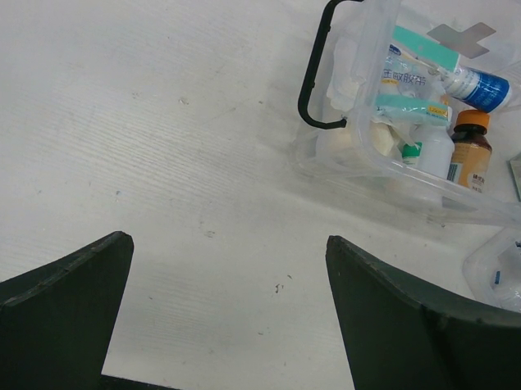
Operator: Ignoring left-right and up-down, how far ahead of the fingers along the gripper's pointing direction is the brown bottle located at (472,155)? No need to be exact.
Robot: Approx. 0.17 metres.
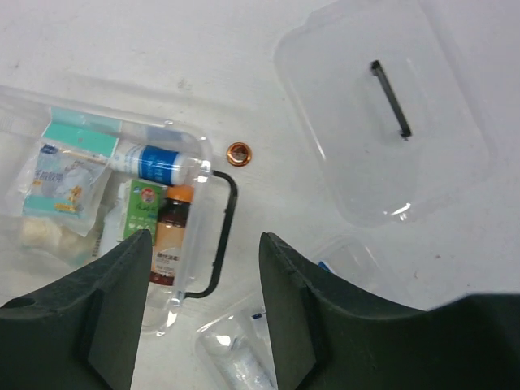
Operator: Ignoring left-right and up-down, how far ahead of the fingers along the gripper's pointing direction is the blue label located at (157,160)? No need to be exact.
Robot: Approx. 0.15 metres.
